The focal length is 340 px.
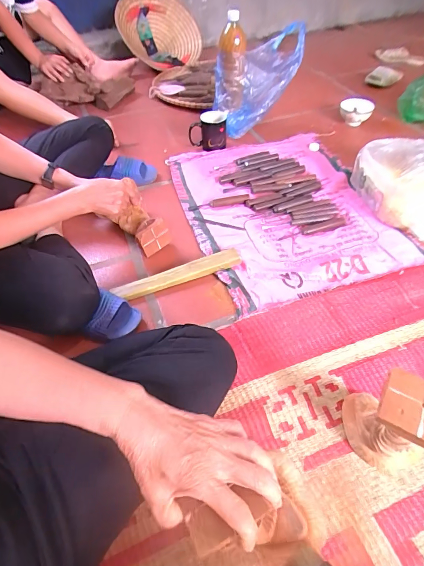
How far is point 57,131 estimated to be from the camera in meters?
0.86

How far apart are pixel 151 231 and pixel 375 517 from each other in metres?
0.61

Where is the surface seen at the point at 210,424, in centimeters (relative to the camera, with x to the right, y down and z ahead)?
(-0.1, 14.0, 34.1)

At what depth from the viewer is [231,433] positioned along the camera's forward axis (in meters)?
0.34

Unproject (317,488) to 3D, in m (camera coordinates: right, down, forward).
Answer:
(0.147, 0.285, 0.478)

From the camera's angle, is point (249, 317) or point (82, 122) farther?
point (82, 122)

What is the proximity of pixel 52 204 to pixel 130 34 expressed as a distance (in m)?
1.11

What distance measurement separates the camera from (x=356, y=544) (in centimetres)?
43.5

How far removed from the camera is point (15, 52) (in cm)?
111.4

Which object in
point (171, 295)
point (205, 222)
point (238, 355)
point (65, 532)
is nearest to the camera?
point (65, 532)

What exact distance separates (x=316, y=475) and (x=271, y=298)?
1.017 feet

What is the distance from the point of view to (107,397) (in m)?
0.32

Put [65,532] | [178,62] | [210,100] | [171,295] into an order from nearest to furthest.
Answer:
[65,532]
[171,295]
[210,100]
[178,62]

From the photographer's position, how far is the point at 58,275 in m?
0.57

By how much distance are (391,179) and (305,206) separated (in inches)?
7.56

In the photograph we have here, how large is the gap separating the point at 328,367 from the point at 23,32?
1281 millimetres

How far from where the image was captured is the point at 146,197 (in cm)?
90.3

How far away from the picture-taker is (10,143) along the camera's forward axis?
0.75 m

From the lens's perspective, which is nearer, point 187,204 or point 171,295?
point 171,295

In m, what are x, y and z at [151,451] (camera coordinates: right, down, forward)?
(-0.053, 0.149, 0.303)

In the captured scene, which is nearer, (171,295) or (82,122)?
(171,295)

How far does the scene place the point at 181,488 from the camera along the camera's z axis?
29.9 cm

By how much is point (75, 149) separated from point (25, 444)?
0.69 meters
